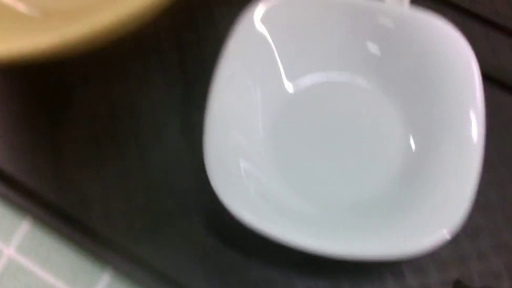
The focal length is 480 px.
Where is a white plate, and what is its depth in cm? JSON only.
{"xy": [344, 133], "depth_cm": 24.4}
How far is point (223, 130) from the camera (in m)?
0.223
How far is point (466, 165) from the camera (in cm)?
21.6
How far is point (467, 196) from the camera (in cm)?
21.0
